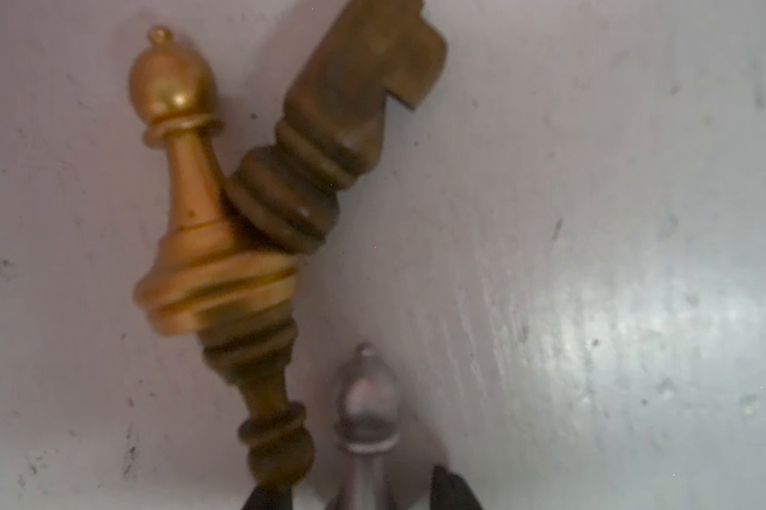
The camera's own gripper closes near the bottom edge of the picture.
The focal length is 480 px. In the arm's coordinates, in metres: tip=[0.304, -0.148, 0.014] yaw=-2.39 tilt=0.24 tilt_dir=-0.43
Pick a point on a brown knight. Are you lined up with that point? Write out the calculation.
Brown knight: at (359, 101)
Going straight down, the gripper lands at: (356, 501)
Gap right in the picture ≈ 0.003 m
Gap up in the picture ≈ 0.072 m
Picture right, in the arm's axes = (cos(yaw), sin(yaw)) = (cos(-2.39), sin(-2.39)) = (-0.731, -0.683)
Picture up, in the arm's axes = (-sin(yaw), cos(yaw)) = (0.683, -0.731)
Move = gap right × picture right + gap up × picture up = 0.003 × (-0.731, -0.683) + 0.072 × (0.683, -0.731) = (0.047, -0.055) m
Goal = tip + move = (0.304, -0.148) + (0.047, -0.055) = (0.351, -0.203) m
Distance to move = √(0.047² + (-0.055)²) = 0.072 m
Lined up (within 0.02 m)? 0.072 ≥ 0.02, so no
